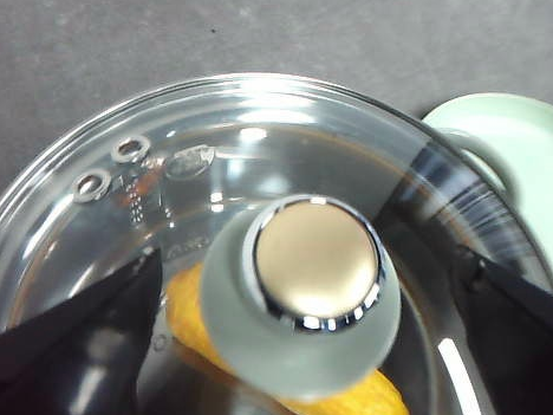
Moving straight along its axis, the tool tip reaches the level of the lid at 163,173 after 12.8 centimeters.
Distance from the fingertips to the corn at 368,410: 15.1 centimeters.
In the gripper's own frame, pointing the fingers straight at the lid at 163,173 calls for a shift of 7.0 centimeters left and 2.8 centimeters down.
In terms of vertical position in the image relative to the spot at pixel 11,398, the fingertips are further up.
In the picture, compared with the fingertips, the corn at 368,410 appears lower.
